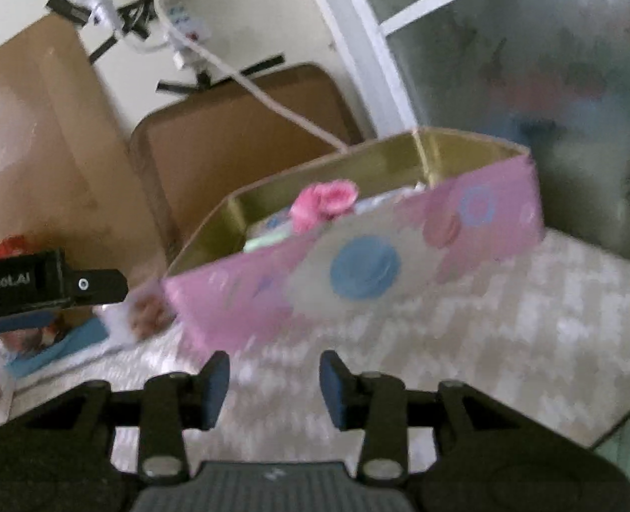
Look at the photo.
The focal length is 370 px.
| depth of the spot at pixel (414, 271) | 10 in |
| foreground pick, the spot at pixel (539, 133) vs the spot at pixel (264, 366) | the spot at pixel (264, 366) |
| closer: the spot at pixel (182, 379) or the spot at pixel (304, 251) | the spot at pixel (182, 379) |
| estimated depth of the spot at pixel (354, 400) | 4 in |
